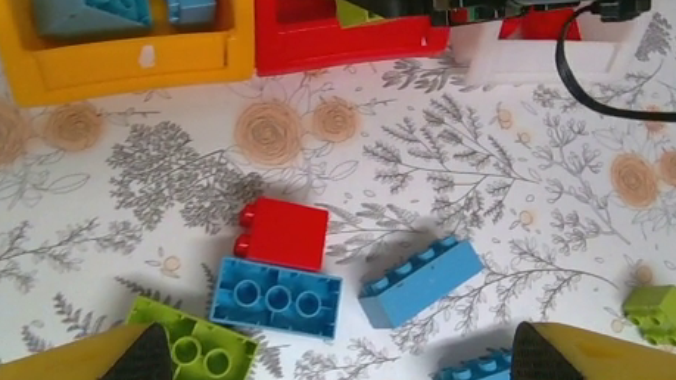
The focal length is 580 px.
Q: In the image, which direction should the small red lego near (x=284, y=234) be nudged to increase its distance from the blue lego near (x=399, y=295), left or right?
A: Left
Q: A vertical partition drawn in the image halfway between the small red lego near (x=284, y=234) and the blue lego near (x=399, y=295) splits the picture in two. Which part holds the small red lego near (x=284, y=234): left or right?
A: Left
